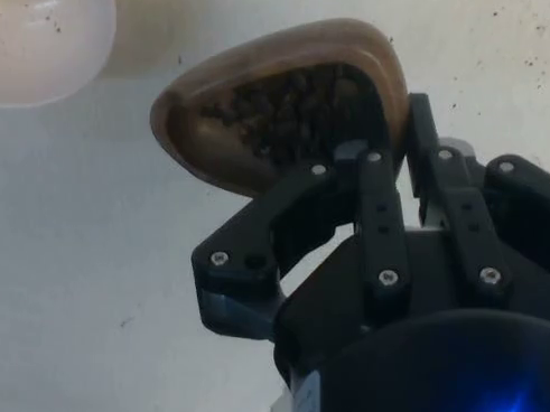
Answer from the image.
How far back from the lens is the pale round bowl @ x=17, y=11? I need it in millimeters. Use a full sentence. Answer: In this image, the depth of the pale round bowl @ x=17, y=11 is roughly 385 mm.
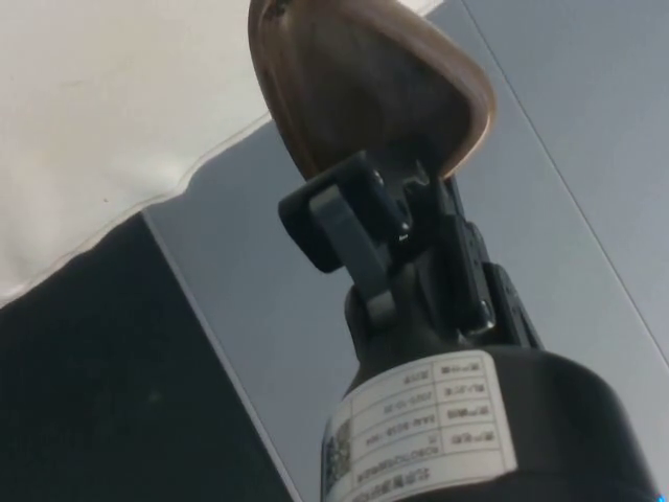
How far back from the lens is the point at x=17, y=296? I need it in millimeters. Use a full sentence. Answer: In this image, the depth of the point at x=17, y=296 is roughly 815 mm.
